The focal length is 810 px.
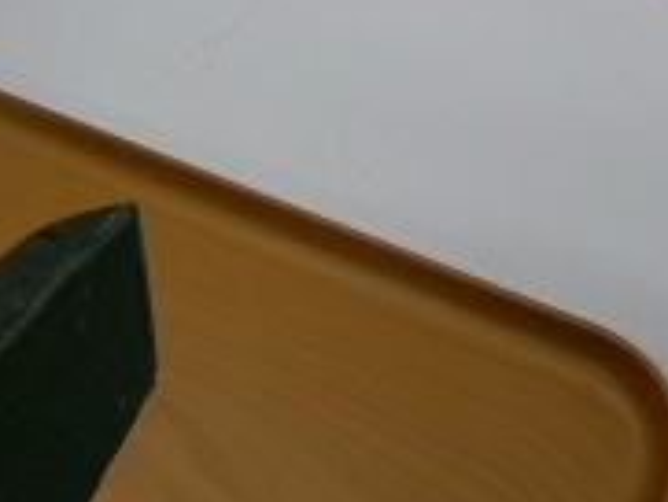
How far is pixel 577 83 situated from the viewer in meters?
0.315

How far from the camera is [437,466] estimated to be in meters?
0.209

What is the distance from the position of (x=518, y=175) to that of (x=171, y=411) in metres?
0.141

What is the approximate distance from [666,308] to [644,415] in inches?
1.64

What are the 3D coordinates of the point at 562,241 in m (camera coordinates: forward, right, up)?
(0.258, 0.076, 0.003)

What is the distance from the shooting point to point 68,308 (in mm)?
78

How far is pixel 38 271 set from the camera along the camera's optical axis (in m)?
0.078

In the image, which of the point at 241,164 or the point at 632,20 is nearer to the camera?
the point at 241,164

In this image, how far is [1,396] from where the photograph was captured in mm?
68

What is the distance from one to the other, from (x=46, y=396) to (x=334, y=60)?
0.278 metres

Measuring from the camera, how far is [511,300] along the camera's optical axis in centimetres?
23.1

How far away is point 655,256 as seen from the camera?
25.1 centimetres

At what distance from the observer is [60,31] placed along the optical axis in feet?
1.202

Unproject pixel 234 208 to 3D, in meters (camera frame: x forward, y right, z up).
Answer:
(0.273, -0.032, 0.015)

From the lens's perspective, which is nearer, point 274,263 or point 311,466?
point 311,466

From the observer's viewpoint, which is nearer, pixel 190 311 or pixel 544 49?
pixel 190 311

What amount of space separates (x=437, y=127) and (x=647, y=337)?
0.379 feet

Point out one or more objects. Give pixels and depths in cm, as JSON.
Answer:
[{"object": "tray", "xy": [197, 356], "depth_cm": 23.9}]
